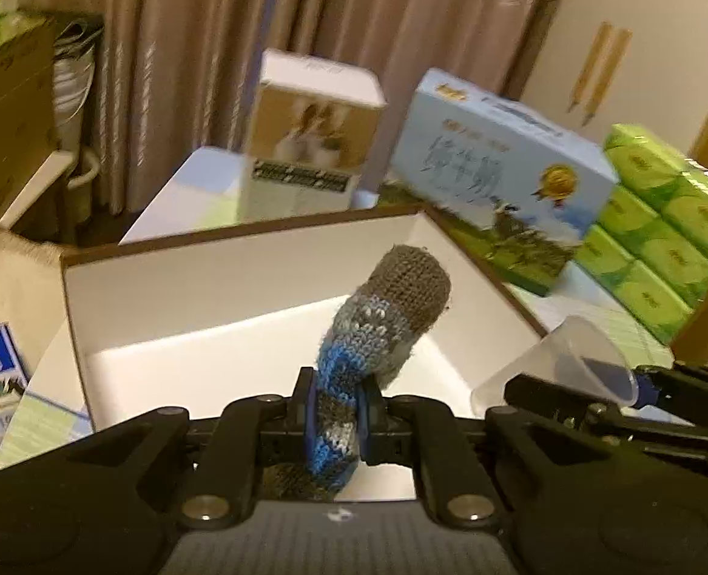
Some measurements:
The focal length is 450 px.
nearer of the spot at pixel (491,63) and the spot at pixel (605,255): spot at pixel (605,255)
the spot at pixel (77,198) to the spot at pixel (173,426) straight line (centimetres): 151.1
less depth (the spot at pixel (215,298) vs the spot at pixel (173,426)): spot at pixel (173,426)
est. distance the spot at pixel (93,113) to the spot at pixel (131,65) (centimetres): 21.3
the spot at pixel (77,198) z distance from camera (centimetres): 127.3
